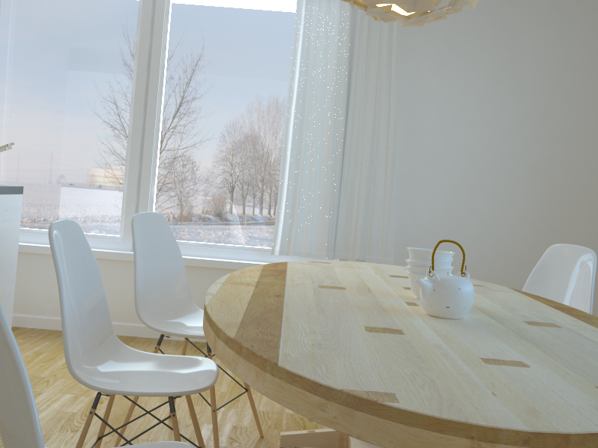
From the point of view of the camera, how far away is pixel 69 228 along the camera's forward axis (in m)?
1.99

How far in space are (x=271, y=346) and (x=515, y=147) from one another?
3424 millimetres

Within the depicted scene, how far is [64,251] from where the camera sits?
195cm

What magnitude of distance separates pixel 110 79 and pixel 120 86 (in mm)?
83

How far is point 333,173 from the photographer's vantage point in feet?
13.9

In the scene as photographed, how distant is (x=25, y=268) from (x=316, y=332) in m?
3.40

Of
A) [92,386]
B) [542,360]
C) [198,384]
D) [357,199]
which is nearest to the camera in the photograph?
[542,360]

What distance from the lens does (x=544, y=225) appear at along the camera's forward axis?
4371mm

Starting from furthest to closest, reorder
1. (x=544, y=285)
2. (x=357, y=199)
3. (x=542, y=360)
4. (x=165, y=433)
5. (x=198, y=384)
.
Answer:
(x=357, y=199) > (x=544, y=285) > (x=165, y=433) > (x=198, y=384) > (x=542, y=360)

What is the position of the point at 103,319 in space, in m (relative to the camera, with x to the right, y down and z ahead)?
(-0.63, 0.31, 2.14)

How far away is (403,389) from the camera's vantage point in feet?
3.69

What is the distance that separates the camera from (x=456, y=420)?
99 cm

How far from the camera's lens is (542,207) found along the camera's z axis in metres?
4.36

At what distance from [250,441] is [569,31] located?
329cm

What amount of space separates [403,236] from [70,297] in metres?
2.78

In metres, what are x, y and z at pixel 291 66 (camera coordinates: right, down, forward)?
(-0.05, -1.03, 4.29)

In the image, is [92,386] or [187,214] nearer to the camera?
[92,386]

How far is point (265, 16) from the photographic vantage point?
438cm

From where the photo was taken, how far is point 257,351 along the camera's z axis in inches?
50.7

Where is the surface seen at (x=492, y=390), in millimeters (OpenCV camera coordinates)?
(331, 284, 1160)

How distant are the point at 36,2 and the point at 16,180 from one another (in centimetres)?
121

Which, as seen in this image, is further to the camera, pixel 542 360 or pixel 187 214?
pixel 187 214

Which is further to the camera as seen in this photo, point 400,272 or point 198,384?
point 400,272
